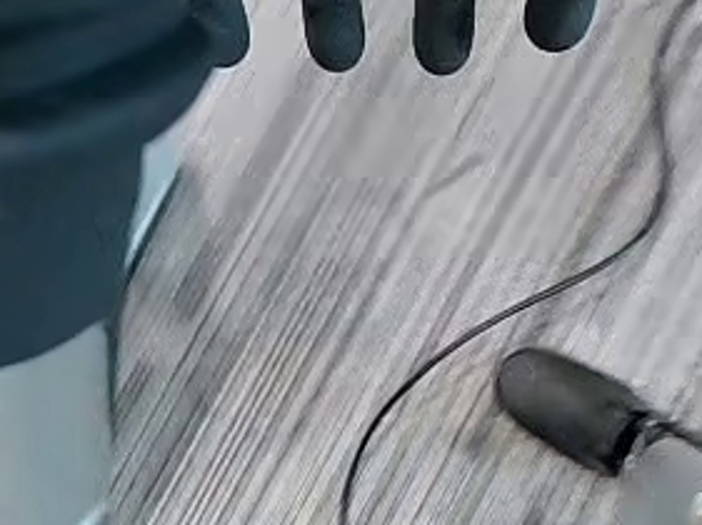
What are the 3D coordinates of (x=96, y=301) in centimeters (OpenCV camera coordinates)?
(-2.2, 0.3, 6.8)

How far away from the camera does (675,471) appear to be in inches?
19.15

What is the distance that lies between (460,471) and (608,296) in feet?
0.57

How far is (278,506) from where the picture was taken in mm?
635

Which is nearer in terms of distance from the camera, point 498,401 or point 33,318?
point 33,318

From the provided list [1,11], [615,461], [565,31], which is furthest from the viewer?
[615,461]

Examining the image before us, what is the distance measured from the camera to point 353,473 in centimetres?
62.1

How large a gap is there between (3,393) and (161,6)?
0.108ft

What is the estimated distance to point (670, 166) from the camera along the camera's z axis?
0.60 m

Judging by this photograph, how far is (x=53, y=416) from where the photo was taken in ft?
0.23

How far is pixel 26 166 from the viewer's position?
2.14 inches

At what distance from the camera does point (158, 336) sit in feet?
2.29

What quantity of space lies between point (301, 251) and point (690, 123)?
329 millimetres

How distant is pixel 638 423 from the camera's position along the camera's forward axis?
21.68 inches

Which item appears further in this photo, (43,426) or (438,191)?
(438,191)

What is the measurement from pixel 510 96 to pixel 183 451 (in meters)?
0.40

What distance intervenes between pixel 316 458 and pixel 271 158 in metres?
0.26

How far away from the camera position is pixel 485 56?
0.66 meters

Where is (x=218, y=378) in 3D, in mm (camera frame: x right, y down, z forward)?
(-112, 98, 671)

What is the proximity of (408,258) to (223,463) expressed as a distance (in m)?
0.23

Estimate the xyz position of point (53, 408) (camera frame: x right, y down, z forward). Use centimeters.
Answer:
(-2.5, 1.2, 6.8)

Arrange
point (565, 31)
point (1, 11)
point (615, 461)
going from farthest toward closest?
point (615, 461)
point (565, 31)
point (1, 11)
